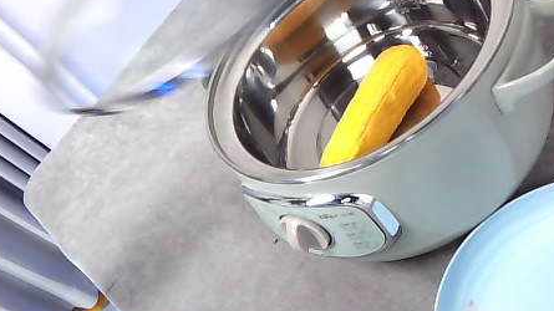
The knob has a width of 1.5 inches.
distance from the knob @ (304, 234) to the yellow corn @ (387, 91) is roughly 5.1 inches
